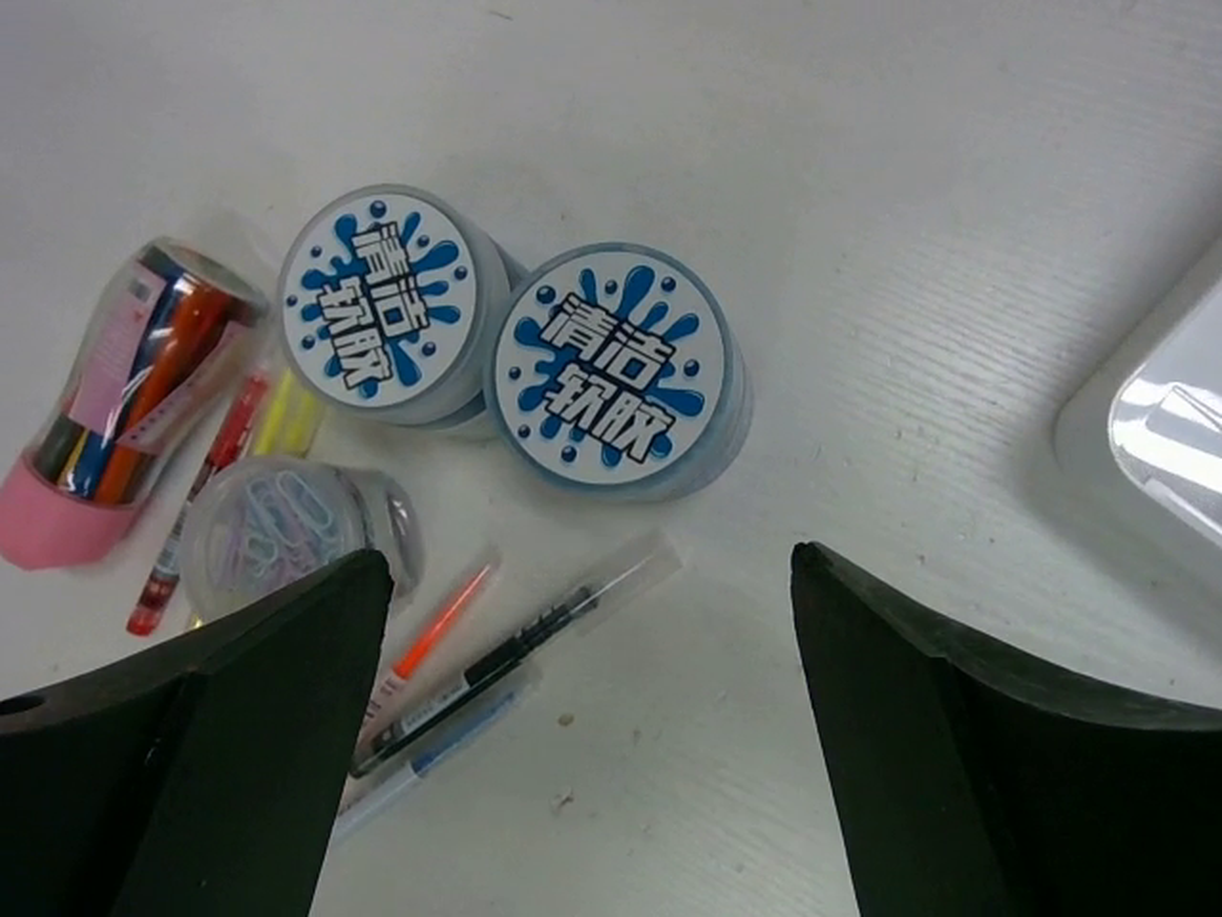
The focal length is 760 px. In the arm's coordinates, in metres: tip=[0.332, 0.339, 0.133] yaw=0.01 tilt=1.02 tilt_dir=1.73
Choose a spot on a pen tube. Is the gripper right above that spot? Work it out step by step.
Pen tube: at (646, 558)
Where the gripper would land: (675, 560)
Error right in the picture ≈ -0.010 m
Error up in the picture ≈ 0.000 m
Picture right, in the arm's axes = (cos(yaw), sin(yaw)) = (cos(0.01), sin(0.01)) = (1.000, 0.010)
Picture up, in the arm's axes = (-sin(yaw), cos(yaw)) = (-0.010, 1.000)
Move = error right × picture right + error up × picture up = -0.010 × (1.000, 0.010) + 0.000 × (-0.010, 1.000) = (-0.010, 0.000) m
Goal = tip + move = (0.332, 0.339) + (-0.010, 0.000) = (0.322, 0.339) m
Distance to move = √((-0.010)² + 0.000²) = 0.010 m
Lined up (within 0.02 m)? 0.010 < 0.02, so yes
